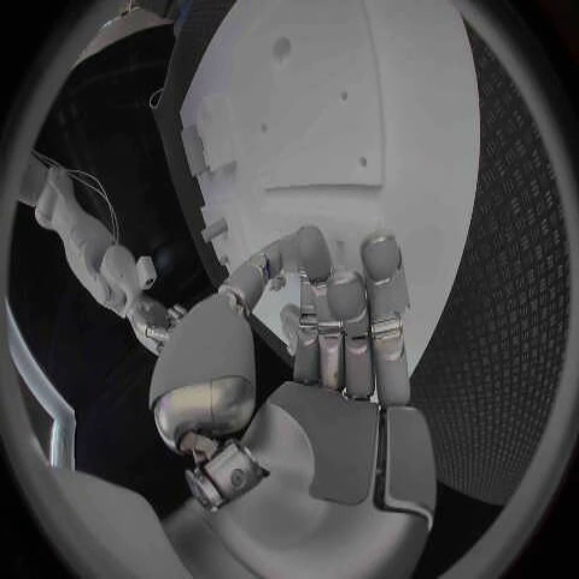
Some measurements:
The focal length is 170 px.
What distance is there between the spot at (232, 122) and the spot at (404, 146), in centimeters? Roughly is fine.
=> 14
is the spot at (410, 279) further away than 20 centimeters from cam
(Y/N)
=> N
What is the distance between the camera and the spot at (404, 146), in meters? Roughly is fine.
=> 0.06
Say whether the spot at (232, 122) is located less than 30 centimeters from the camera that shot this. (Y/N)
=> Y
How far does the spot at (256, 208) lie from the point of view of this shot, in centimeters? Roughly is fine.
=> 16
